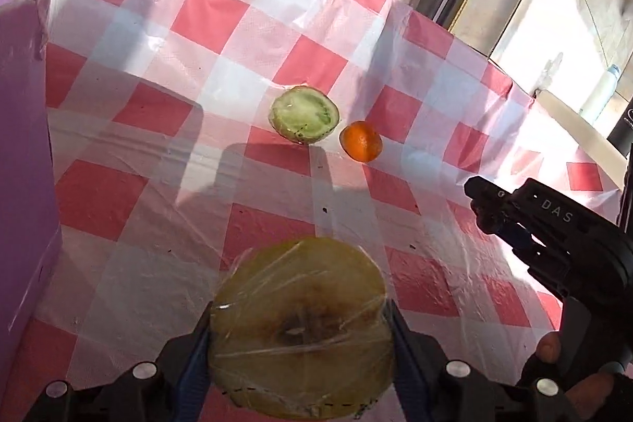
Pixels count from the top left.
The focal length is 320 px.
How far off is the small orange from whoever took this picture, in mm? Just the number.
295
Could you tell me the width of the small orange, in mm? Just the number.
41
